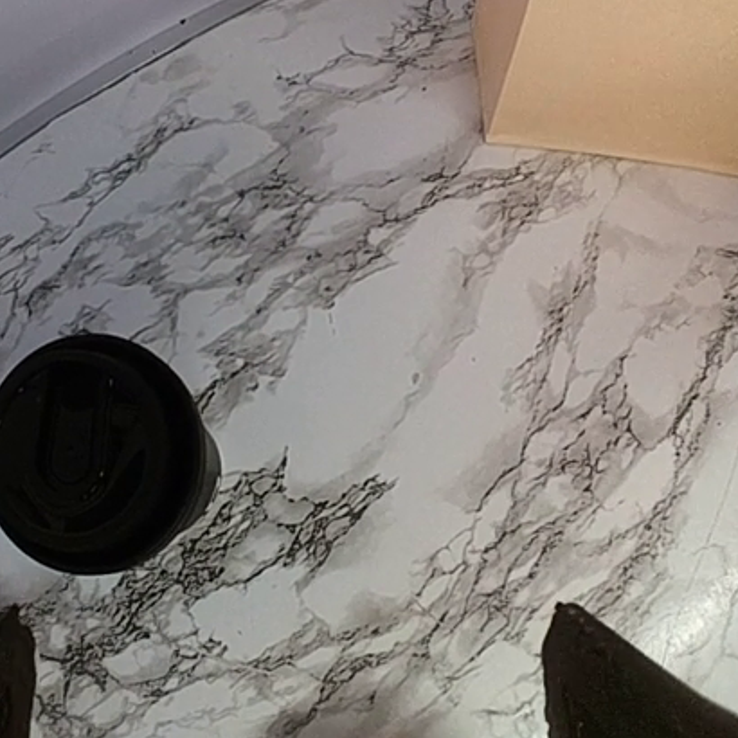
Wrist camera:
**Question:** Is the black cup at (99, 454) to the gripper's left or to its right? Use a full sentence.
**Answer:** Compared with the jaws, the black cup at (99, 454) is off to the left.

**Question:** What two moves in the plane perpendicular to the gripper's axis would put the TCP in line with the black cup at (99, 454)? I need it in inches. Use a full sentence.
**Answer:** The sideways and vertical offset from the gripper's axis to the black cup at (99, 454) is 2.5 inches left and 1.3 inches down.

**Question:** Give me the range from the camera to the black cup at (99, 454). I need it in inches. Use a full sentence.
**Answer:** Measured from the camera, the black cup at (99, 454) is 7.8 inches away.

